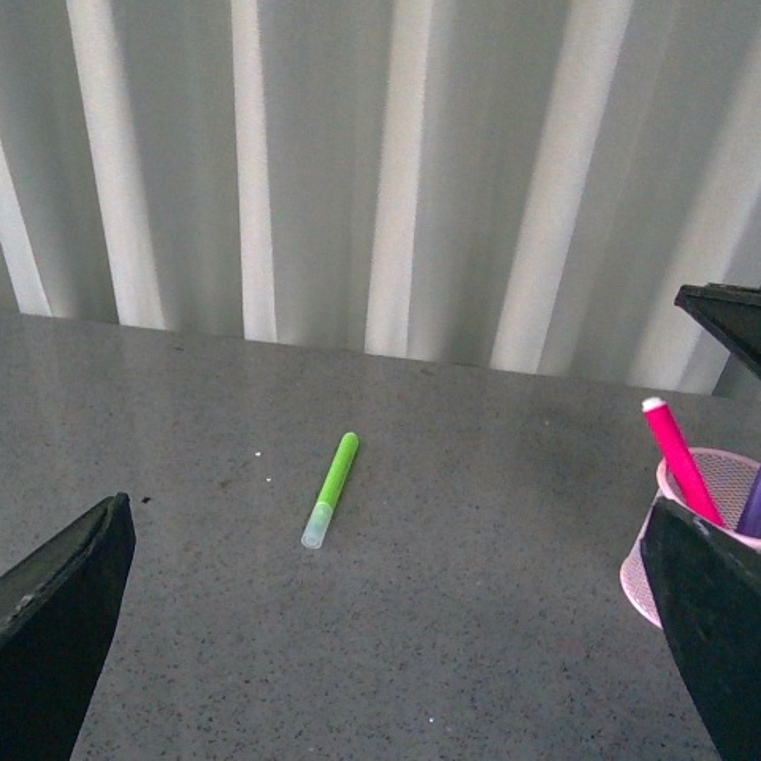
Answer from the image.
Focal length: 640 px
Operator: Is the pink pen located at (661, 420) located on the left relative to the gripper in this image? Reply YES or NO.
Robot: NO
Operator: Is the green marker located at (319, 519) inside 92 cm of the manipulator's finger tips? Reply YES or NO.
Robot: YES
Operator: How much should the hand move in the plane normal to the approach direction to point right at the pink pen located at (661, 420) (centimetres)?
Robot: right by 17.6 cm / down by 11.8 cm
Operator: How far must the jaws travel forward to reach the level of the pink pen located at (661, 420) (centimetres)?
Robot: 21.3 cm
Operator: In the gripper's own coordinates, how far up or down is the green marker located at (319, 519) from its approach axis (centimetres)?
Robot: down by 25.5 cm
